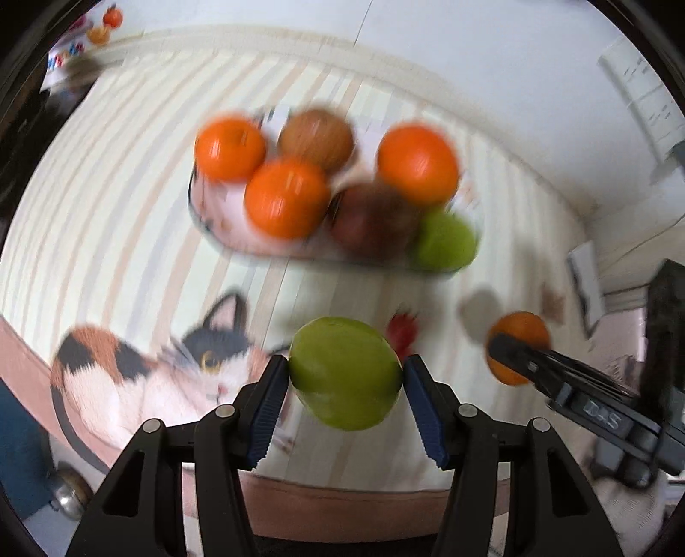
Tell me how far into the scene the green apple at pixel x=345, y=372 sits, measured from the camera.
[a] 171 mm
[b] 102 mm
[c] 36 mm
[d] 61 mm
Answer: [b] 102 mm
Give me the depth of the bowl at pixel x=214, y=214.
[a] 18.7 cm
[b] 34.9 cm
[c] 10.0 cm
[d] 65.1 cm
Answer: [a] 18.7 cm
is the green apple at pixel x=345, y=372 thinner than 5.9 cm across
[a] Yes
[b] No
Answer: [a] Yes
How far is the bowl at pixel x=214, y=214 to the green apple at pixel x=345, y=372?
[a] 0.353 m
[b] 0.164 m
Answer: [b] 0.164 m
